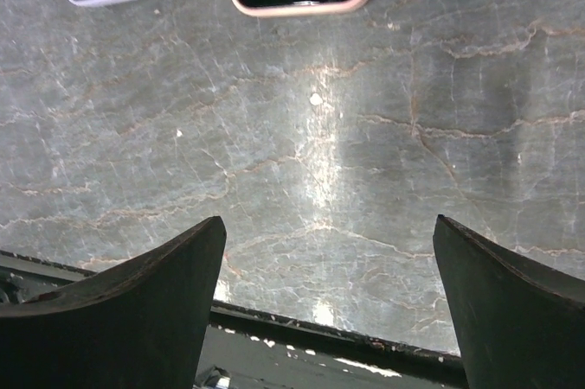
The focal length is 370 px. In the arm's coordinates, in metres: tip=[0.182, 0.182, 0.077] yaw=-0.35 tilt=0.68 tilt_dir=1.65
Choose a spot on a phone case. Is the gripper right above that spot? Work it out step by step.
Phone case: pixel (331, 8)
Going straight down, the gripper lands at: (368, 181)
Error right in the image ~ -0.016 m
Error up in the image ~ 0.090 m
Image right, in the arm's axes = (cos(yaw), sin(yaw)) = (cos(-0.35), sin(-0.35)) = (0.939, -0.343)
Image up, in the arm's axes = (-sin(yaw), cos(yaw)) = (0.343, 0.939)
Move = error right * image right + error up * image up = -0.016 * (0.939, -0.343) + 0.090 * (0.343, 0.939) = (0.016, 0.090) m
Target = tip + move = (0.182, 0.182) + (0.016, 0.090) = (0.198, 0.272) m
Distance to move = sqrt(0.016**2 + 0.090**2) = 0.091 m
Lined up (within 0.02 m)? 0.091 >= 0.02, so no
